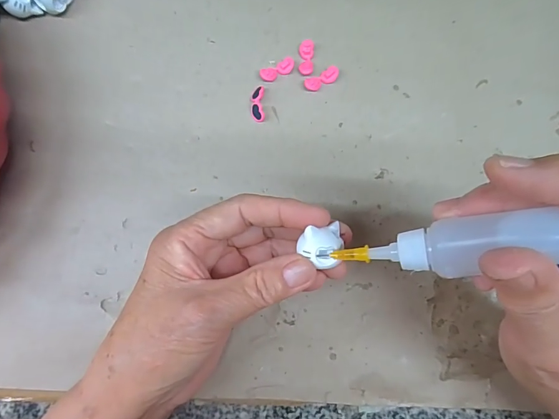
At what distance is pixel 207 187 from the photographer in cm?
23.9

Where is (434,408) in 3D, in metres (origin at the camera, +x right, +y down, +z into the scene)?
(0.101, 0.130, 0.243)

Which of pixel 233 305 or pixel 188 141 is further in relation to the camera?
pixel 188 141

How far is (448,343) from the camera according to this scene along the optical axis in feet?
0.781

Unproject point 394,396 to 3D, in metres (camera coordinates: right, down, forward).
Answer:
(0.073, 0.119, 0.234)

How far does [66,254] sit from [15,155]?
2.93 inches

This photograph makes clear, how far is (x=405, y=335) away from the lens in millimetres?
238

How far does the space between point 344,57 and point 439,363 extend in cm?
21.1

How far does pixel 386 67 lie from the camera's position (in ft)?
0.820

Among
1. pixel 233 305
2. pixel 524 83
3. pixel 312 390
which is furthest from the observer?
pixel 524 83

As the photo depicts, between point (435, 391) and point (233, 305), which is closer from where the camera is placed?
point (233, 305)

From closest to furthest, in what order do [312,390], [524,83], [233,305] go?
[233,305] → [312,390] → [524,83]

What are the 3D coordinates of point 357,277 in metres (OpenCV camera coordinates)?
(0.049, 0.043, 0.234)

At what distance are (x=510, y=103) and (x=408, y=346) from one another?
0.588 feet

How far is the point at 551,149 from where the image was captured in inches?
9.88

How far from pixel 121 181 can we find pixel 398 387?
0.224 metres

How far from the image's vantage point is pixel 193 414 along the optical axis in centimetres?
23.4

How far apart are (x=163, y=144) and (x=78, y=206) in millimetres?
69

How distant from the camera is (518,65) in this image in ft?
0.850

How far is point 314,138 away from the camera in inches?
9.56

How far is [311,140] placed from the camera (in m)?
0.242

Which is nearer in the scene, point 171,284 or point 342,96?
point 171,284

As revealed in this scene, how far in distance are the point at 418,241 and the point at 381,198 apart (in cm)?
9.3
